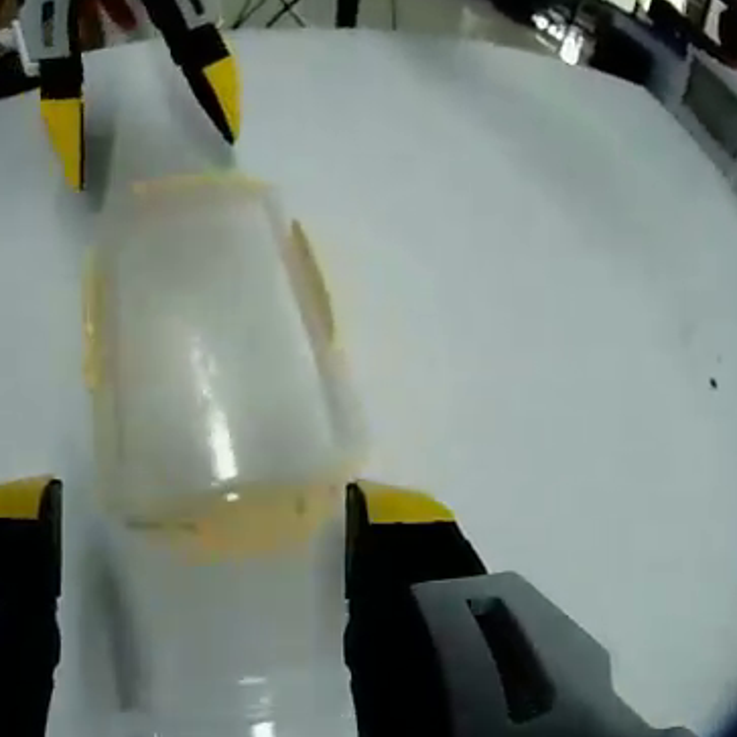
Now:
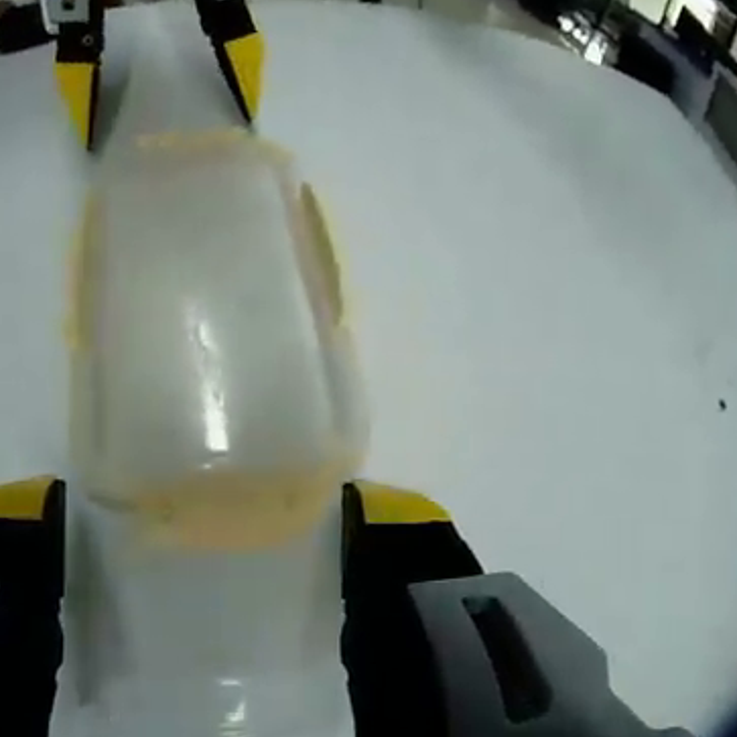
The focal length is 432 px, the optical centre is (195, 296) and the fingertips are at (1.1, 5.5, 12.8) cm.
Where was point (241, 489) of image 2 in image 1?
[250, 499]
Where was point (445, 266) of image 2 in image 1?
[429, 283]
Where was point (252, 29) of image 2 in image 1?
[226, 53]
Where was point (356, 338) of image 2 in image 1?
[349, 357]
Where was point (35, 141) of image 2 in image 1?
[30, 185]
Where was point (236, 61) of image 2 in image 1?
[218, 89]
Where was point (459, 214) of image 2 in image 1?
[440, 231]
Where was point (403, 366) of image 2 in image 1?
[394, 379]
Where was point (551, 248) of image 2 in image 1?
[531, 254]
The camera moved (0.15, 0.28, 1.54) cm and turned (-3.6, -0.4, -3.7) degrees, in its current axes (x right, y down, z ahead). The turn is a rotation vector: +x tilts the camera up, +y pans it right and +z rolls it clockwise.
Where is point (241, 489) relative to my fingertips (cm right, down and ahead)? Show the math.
Same point in image 1: (250, 499)
Lens distortion: too large to triangulate
Depth by eye ~ 14.0 cm
Right of the camera ~ 1.6 cm
Down from the camera ~ 6.7 cm
From the fingertips = (right, down, depth) - fingertips = (1.6, 6.7, 14.0) - (1.1, 5.5, 12.8) = (0.5, 1.2, 1.2) cm
Between the fingers? maybe
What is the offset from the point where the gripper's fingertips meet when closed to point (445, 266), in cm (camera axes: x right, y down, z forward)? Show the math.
Same point in image 1: (429, 283)
Lens distortion: too large to triangulate
Depth by eye ~ 18.6 cm
Right of the camera ~ 12.2 cm
Down from the camera ~ -1.5 cm
From the fingertips = (right, down, depth) - fingertips = (12.2, -1.5, 18.6) - (1.1, 5.5, 12.8) = (11.1, -7.0, 5.8) cm
Between the fingers? no
